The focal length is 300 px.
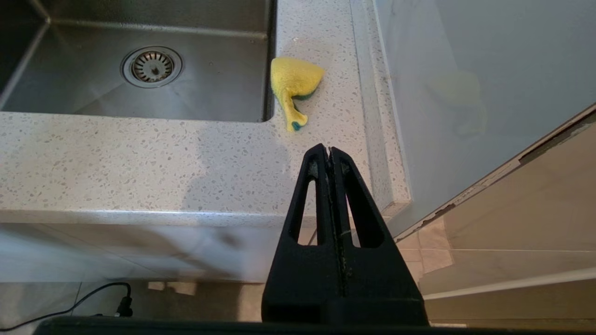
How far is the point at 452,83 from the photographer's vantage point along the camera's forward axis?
19.6 centimetres

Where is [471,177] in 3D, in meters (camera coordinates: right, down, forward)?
(0.105, 0.006, 0.180)

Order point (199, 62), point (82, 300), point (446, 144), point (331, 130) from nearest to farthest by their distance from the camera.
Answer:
point (446, 144) < point (331, 130) < point (199, 62) < point (82, 300)

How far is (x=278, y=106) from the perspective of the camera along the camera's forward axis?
336 mm

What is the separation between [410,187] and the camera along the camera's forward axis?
0.825 feet

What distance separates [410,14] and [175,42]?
0.55 metres

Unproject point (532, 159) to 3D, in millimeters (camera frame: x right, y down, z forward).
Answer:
(117, -4, 148)

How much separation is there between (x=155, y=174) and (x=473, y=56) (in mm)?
282

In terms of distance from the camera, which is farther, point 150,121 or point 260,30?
point 260,30

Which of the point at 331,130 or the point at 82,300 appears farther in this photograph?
the point at 82,300

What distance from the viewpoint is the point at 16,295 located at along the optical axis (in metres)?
1.00

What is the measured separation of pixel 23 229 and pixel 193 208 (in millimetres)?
208

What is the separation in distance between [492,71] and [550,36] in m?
0.03

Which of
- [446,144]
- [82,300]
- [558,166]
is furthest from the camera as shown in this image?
[82,300]

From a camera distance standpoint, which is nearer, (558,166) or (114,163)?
(558,166)

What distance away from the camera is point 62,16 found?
1.993 ft

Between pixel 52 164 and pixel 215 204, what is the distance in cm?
16.6

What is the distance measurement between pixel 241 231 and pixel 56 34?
2.052 ft

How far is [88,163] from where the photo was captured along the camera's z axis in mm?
294

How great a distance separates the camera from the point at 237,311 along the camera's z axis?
0.99 meters

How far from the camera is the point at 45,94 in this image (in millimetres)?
554

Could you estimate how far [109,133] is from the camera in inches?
12.21

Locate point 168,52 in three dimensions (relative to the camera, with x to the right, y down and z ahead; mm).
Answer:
(-274, -241, 624)
